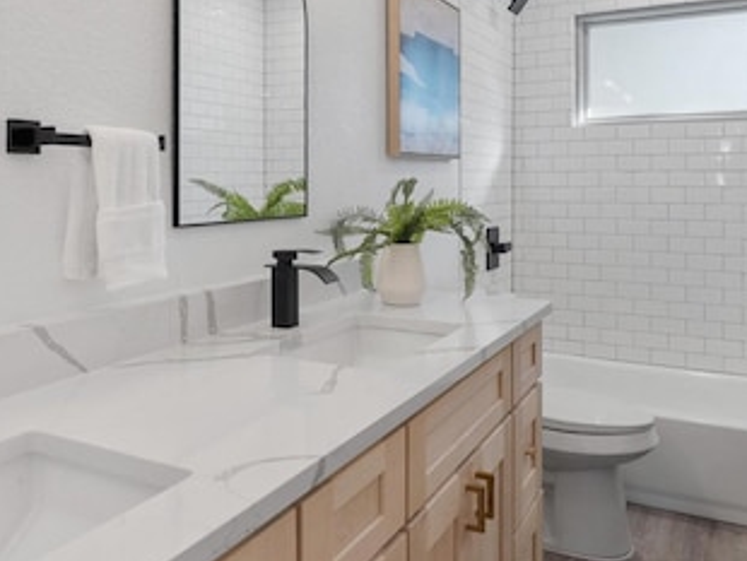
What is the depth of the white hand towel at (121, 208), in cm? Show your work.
Edge pixels: (115, 127), (114, 290)
Actual span ~ 28.6 cm
Apparent span = sqrt((115 - 114)**2 + (290 - 127)**2) = 163 px
Focal length ~ 750 px
Distance = focal length * actual span / apparent span = 750 * 28.6 / 163 = 131.6 cm
